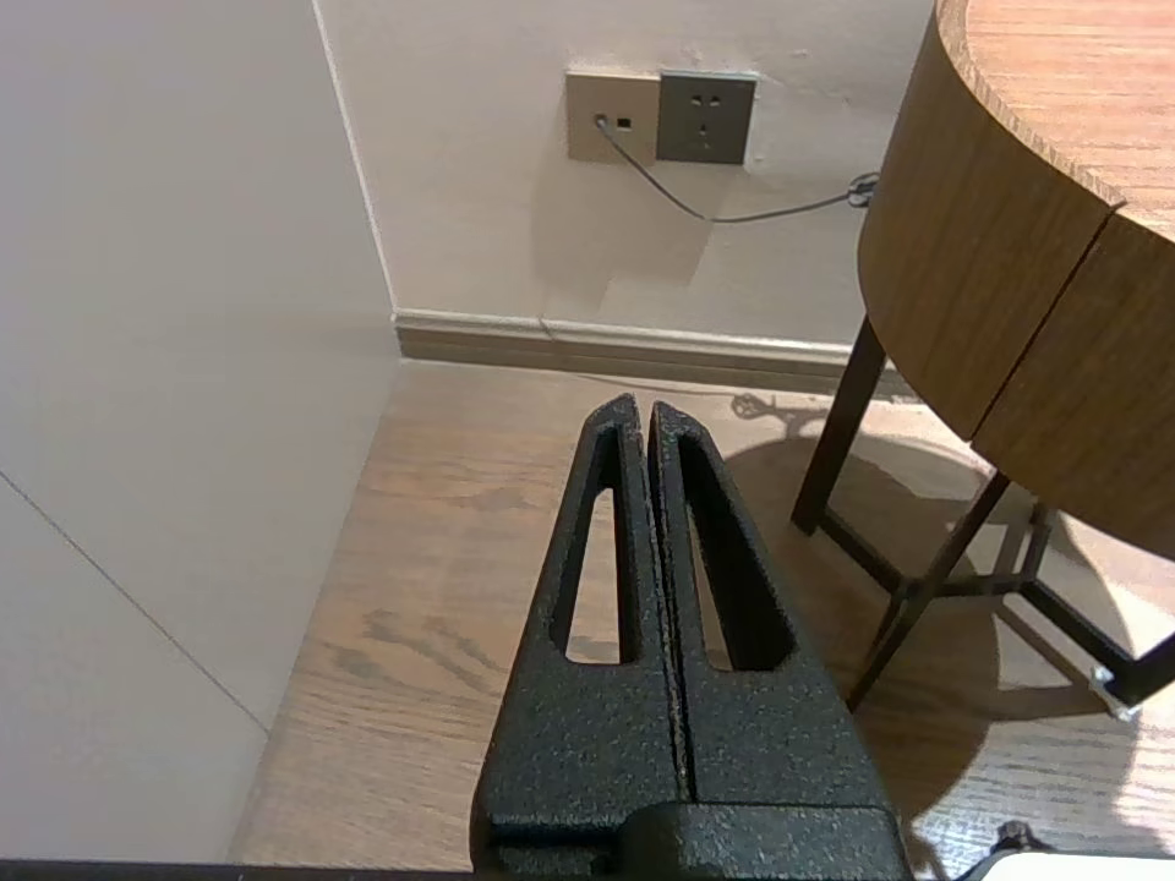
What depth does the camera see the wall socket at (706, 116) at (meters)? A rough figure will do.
0.76m
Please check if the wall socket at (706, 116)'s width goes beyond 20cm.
Nope
